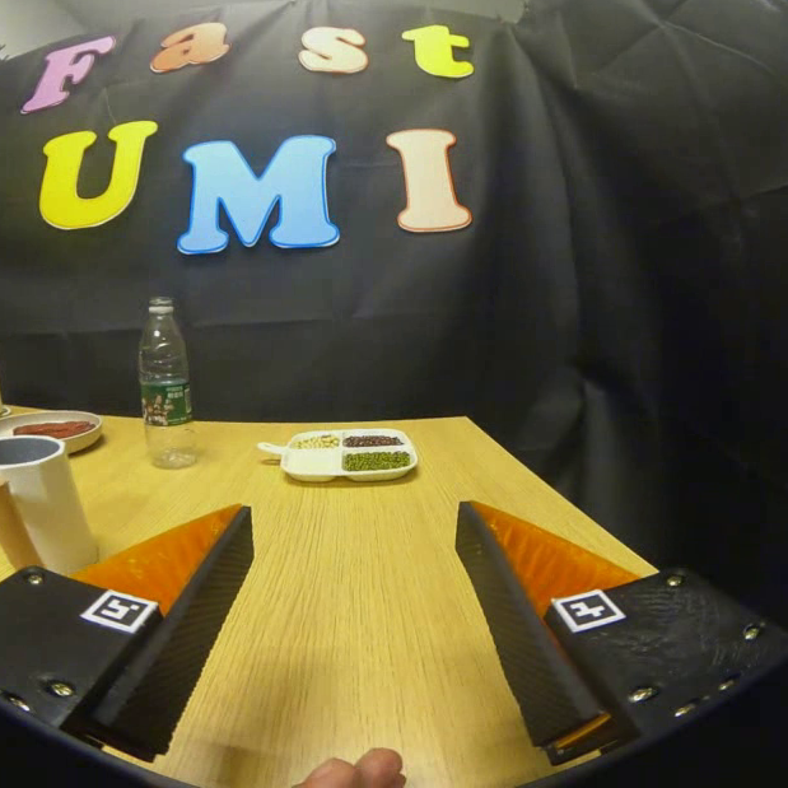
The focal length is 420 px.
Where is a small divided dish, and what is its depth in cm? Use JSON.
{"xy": [316, 465], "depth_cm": 44.6}
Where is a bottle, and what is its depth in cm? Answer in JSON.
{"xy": [163, 357], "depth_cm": 46.8}
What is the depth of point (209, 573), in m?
0.095
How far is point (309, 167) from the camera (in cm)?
83.2
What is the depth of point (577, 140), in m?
0.769
